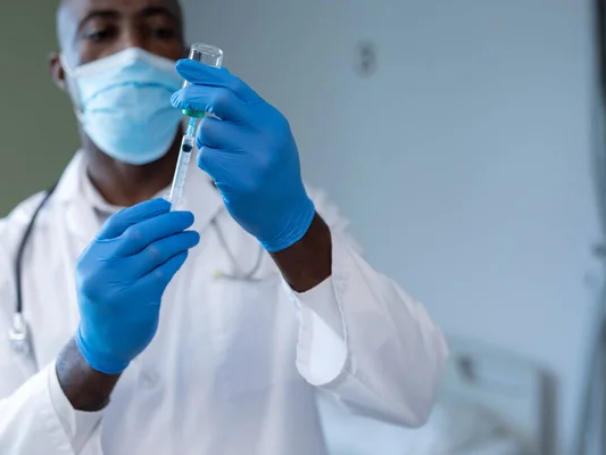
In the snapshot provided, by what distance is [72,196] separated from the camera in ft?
3.32

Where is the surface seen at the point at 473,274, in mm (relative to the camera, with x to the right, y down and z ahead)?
(564, 156, 2105)

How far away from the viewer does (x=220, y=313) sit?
942 mm

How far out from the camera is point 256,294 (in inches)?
38.1

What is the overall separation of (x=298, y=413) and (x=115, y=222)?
0.42 meters

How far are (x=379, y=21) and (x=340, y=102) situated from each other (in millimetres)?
336

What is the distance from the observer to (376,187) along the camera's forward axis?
2383mm

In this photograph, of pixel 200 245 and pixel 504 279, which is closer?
pixel 200 245

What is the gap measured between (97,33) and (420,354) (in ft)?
2.28

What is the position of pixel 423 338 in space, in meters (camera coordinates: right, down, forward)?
(0.17, 0.16, 0.89)

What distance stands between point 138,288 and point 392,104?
171 cm

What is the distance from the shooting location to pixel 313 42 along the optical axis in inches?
99.3

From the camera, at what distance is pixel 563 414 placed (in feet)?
6.32

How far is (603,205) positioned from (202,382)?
4.12 ft

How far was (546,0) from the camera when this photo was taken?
186cm

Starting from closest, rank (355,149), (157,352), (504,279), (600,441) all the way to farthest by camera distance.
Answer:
1. (157,352)
2. (600,441)
3. (504,279)
4. (355,149)

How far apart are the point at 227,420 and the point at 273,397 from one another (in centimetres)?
8

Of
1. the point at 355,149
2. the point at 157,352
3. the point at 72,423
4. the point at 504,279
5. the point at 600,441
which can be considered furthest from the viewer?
the point at 355,149

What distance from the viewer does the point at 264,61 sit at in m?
2.73

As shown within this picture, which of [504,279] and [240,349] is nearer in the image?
[240,349]

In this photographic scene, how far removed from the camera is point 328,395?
3.06 ft

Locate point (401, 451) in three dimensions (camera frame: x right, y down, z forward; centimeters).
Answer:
(27, 62, 176)
